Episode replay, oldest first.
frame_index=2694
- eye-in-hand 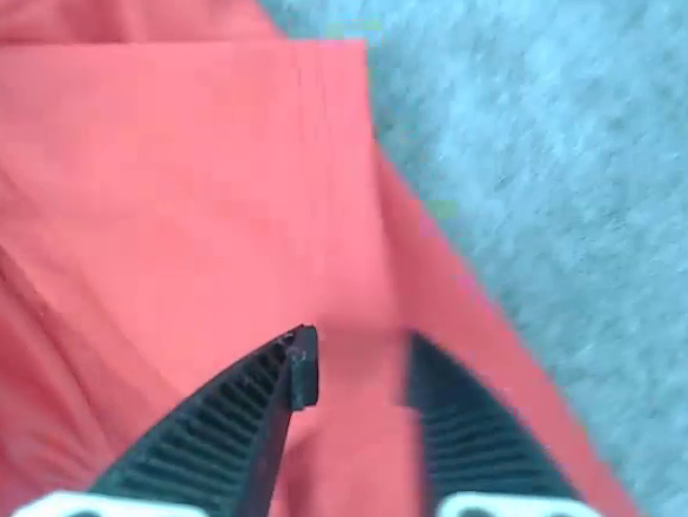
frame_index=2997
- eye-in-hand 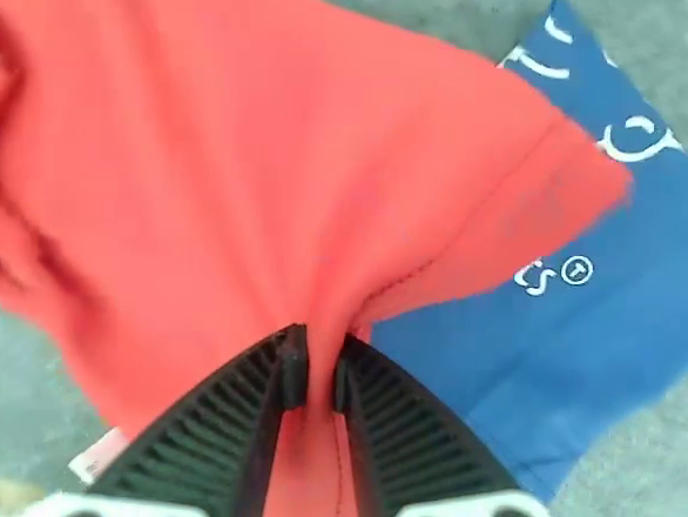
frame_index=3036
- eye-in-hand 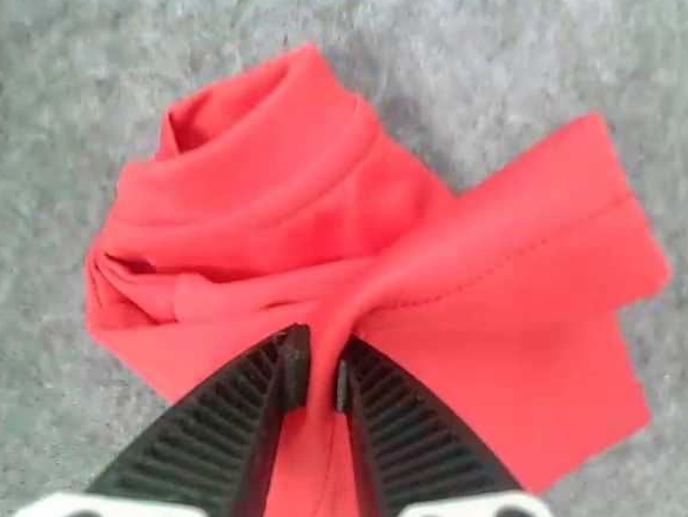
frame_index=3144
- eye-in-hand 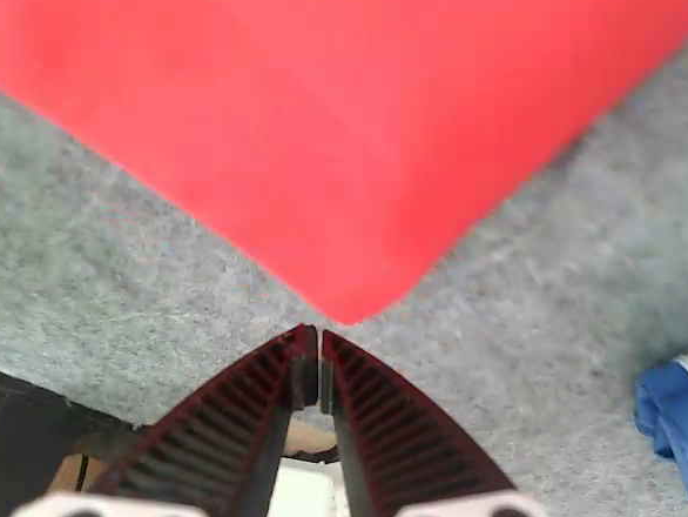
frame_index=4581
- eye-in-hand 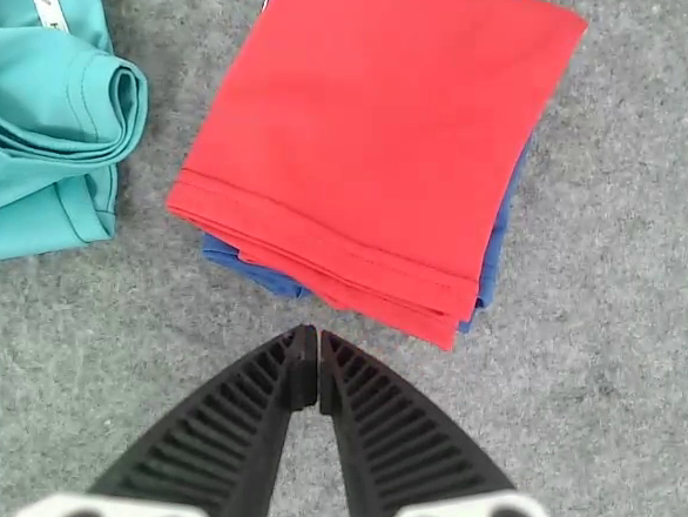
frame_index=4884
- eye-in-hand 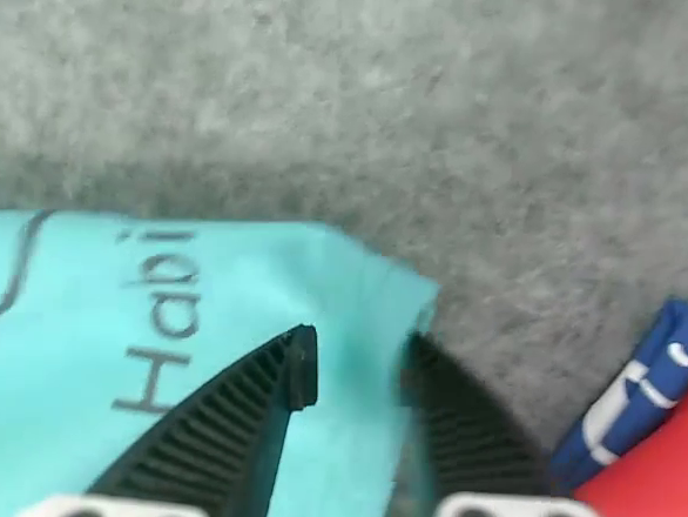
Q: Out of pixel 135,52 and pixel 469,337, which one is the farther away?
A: Pixel 469,337 is more distant.
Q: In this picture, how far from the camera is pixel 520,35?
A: It's roughly 14.9 centimeters from the lens.
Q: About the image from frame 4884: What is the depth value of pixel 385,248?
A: About 16.3 centimeters.
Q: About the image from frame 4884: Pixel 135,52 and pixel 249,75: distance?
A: Looks like 3.2 centimeters.
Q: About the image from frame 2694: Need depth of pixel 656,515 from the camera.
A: It's roughly 21.5 centimeters from the lens.
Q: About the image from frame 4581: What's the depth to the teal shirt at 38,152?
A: It's 22.3 centimeters away.
